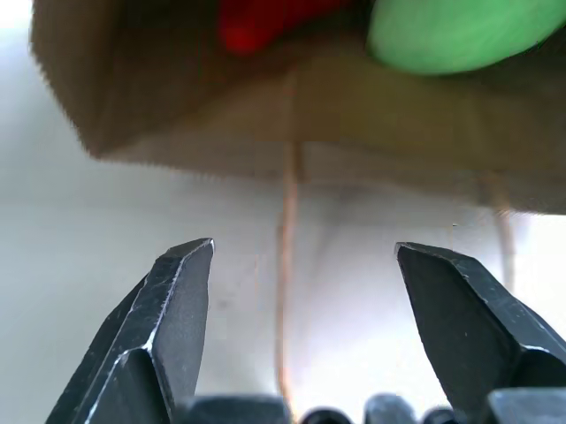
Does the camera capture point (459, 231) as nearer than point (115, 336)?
No

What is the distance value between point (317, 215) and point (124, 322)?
0.09 meters

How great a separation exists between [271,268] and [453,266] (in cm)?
7.0

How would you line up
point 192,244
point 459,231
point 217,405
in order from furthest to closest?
point 459,231 > point 192,244 > point 217,405

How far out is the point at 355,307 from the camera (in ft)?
0.41

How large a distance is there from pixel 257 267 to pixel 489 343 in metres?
0.08

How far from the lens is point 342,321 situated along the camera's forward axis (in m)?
0.12

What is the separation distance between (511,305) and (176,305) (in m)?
0.06

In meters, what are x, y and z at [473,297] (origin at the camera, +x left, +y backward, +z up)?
(-0.038, -0.067, -0.017)

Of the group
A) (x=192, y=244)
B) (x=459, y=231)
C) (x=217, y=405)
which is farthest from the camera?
(x=459, y=231)

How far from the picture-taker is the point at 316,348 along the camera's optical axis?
119 millimetres

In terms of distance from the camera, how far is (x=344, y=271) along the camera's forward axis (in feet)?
0.42

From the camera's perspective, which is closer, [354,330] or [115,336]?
[115,336]

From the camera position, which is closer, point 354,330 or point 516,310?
point 516,310

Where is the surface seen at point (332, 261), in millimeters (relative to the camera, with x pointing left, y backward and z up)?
(-20, -131, -19)

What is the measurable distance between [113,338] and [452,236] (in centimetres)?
12.1

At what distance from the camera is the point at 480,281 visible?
2.76 inches

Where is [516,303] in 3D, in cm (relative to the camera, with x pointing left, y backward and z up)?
(-4.5, -6.6, -1.7)

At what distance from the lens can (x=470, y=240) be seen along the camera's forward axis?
5.21 inches

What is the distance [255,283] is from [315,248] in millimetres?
26

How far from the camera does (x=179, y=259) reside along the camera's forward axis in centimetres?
7.7

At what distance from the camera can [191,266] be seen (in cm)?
8.0

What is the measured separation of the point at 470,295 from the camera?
68 millimetres
